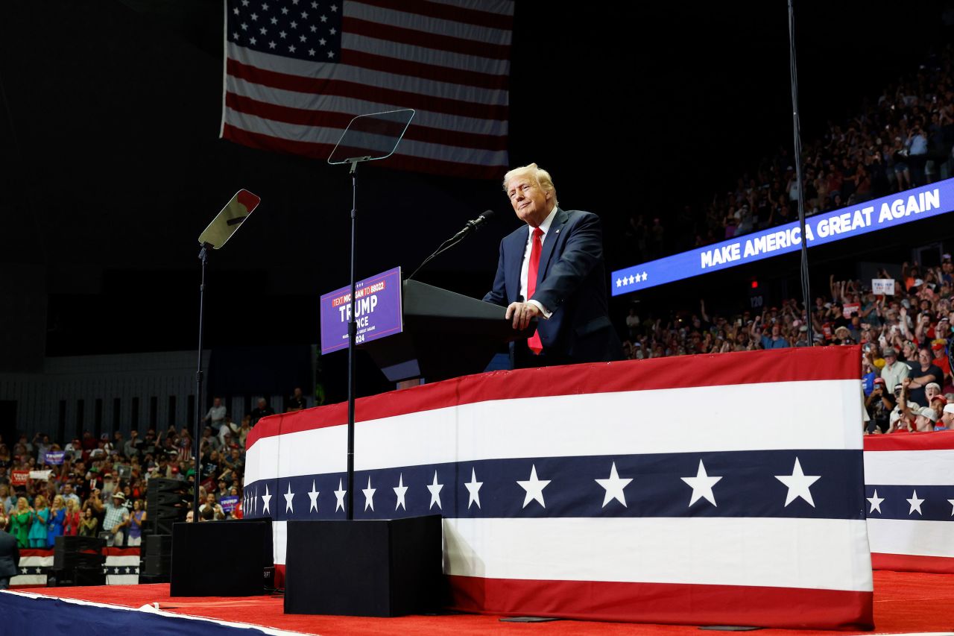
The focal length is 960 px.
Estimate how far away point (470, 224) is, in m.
3.873
